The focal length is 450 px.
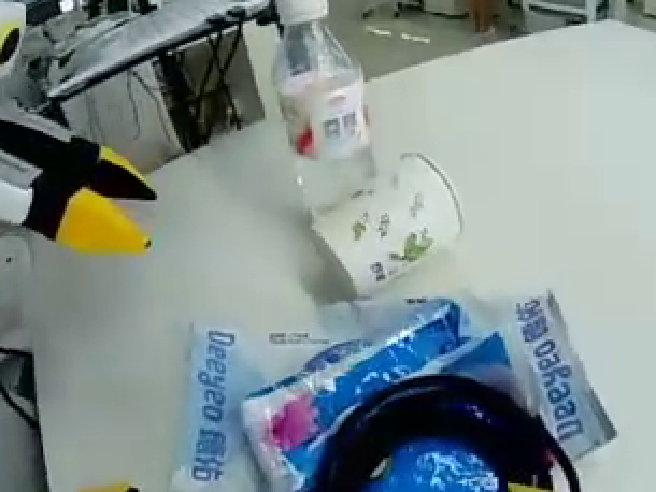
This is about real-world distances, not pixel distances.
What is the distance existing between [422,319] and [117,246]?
163mm

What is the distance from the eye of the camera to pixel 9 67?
0.646 feet

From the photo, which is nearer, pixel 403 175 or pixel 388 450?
pixel 388 450

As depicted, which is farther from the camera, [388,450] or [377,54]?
[377,54]

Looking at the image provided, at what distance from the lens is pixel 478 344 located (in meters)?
0.194

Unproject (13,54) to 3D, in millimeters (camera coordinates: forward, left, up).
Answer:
(194, 173, 114)

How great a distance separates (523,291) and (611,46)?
2.229 feet

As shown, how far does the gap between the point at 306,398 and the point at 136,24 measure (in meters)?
0.634

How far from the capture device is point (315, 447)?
0.181m

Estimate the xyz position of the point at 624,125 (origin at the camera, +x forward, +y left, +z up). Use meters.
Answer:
(0.421, -0.334, 0.144)

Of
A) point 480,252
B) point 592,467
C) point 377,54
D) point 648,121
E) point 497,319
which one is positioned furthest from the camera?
point 377,54

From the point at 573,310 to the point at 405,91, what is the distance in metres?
0.381

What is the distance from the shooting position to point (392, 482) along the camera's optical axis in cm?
17.4

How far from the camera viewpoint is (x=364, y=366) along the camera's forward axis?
0.220 meters

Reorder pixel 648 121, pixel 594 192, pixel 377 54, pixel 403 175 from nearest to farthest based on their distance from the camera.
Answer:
pixel 403 175
pixel 594 192
pixel 648 121
pixel 377 54

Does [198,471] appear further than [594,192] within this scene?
No

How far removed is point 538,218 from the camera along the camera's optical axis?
0.321 meters

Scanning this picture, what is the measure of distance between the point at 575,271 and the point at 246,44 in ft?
5.957

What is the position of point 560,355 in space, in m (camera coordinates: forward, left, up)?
(0.204, -0.119, -0.053)

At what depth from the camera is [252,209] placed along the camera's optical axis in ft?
1.272

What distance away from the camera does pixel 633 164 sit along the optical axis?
361 millimetres

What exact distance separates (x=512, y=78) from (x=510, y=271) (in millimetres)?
382

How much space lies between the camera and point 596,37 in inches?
27.27
